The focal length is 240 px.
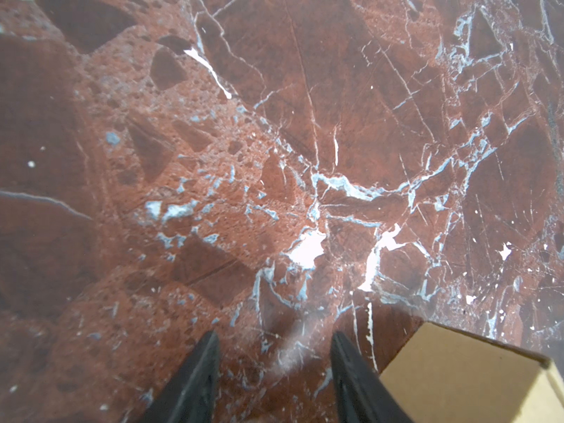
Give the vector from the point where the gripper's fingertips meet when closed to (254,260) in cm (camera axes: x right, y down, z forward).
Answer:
(-0.9, -2.9, 1.2)

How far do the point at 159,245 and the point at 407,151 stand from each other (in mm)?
147

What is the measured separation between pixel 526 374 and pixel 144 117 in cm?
17.2

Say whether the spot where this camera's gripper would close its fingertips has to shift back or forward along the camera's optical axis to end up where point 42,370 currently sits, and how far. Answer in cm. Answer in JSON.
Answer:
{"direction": "back", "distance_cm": 1.8}

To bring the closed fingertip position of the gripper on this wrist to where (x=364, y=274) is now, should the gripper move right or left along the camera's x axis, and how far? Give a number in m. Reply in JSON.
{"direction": "right", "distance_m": 0.047}

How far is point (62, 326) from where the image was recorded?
0.080 meters

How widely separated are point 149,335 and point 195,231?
0.133ft

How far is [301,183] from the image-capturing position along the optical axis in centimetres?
12.1

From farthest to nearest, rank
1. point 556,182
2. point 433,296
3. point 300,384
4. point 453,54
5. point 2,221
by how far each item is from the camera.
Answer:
1. point 556,182
2. point 453,54
3. point 433,296
4. point 300,384
5. point 2,221

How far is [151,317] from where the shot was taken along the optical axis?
90mm

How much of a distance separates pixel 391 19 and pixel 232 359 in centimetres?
20.7

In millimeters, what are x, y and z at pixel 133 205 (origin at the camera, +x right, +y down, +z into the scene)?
(-59, -2, 92)

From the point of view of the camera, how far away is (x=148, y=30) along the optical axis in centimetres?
10.1

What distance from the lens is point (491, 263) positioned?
168mm

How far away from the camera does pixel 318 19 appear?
0.135 m

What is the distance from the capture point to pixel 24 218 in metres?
0.079

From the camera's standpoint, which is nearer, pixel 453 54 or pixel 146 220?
pixel 146 220

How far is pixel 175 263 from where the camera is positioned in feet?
0.313

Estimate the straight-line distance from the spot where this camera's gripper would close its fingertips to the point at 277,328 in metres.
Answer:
0.013

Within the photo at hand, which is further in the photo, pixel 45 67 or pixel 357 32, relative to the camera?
pixel 357 32

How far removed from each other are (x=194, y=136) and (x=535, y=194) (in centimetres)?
25.9

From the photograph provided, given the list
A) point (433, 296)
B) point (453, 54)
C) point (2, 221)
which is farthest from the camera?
point (453, 54)

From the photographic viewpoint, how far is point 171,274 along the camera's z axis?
94mm

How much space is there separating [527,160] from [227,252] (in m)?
0.248

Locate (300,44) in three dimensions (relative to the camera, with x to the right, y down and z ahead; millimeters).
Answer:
(10, -85, 129)

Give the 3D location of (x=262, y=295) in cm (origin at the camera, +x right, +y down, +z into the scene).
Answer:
(-0.9, 3.6, 10.7)

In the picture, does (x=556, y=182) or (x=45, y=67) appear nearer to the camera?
(x=45, y=67)
